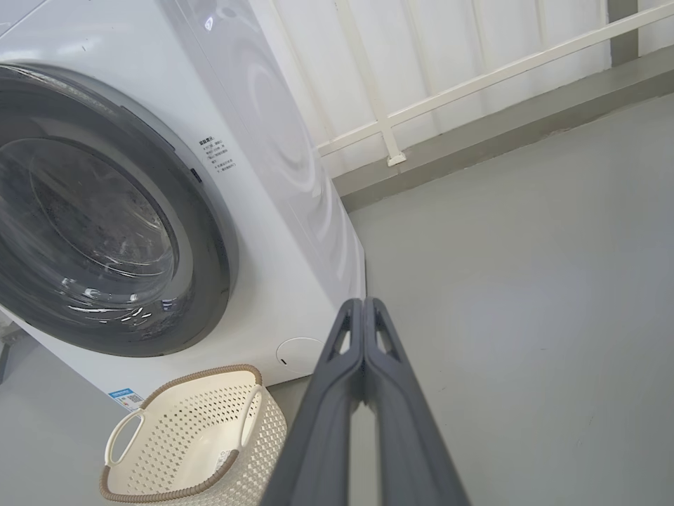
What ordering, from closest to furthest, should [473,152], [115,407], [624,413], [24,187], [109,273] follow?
1. [624,413]
2. [24,187]
3. [109,273]
4. [115,407]
5. [473,152]

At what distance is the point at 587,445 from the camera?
0.40 metres

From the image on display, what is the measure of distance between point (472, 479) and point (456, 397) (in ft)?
0.39

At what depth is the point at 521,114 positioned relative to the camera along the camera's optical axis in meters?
1.15

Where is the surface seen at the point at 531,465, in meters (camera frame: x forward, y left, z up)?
(0.409, -0.237, -0.261)

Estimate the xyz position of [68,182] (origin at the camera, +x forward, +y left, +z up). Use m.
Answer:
(0.518, 0.402, 0.106)

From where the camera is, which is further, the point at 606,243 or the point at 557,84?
the point at 557,84

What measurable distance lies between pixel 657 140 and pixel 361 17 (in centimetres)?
89.9

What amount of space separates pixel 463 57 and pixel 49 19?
1.12 m

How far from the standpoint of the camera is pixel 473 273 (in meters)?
0.74

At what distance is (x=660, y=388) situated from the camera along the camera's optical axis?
403 millimetres

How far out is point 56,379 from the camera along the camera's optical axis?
1250 millimetres

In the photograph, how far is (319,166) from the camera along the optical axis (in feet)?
2.45

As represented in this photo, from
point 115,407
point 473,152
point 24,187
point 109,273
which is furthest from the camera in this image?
point 473,152

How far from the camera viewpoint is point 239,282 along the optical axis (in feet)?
1.81

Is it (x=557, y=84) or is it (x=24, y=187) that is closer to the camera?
(x=24, y=187)

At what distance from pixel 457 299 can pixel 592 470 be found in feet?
1.18

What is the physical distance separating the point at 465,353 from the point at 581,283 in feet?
0.80

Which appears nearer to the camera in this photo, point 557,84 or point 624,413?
point 624,413

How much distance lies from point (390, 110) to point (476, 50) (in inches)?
13.06

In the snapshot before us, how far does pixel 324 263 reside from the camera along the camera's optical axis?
1.922 ft

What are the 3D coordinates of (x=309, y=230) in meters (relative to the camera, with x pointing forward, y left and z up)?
(0.569, 0.046, 0.038)

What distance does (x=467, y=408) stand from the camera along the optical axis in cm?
50.5
